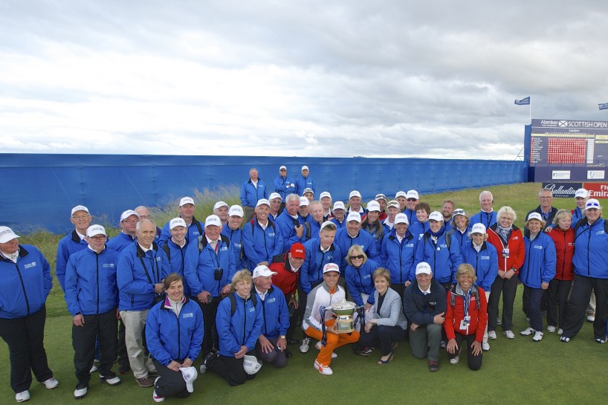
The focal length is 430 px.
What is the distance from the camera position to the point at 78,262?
4.92 m

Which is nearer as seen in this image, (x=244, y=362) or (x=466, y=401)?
(x=466, y=401)

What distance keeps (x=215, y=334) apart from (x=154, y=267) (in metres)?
1.45

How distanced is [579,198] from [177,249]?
20.4 feet

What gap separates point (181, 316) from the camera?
4.83 metres

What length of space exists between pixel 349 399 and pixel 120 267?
9.62 ft

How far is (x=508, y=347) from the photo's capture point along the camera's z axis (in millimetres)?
5635

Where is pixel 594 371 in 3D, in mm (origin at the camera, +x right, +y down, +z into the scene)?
(3474, 2021, 4835)

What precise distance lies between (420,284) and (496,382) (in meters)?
1.43

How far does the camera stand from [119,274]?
4889 millimetres

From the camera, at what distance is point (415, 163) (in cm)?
2781

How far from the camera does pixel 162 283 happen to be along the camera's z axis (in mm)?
5125

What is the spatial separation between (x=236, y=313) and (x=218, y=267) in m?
0.75

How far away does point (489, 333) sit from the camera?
5.99 meters

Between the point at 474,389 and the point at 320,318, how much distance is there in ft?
6.77

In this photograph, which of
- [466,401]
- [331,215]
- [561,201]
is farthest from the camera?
[561,201]

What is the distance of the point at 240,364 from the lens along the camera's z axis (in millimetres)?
5105

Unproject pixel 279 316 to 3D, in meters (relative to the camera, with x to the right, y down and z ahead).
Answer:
(-0.33, 1.51, 5.61)

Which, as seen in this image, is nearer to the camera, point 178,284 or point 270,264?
point 178,284

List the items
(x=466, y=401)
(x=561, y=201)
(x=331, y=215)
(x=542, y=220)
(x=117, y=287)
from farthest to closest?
(x=561, y=201) → (x=331, y=215) → (x=542, y=220) → (x=117, y=287) → (x=466, y=401)

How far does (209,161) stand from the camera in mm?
17420

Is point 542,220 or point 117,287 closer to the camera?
point 117,287

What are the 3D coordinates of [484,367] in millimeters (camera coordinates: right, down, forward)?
(2238, 2043, 5074)
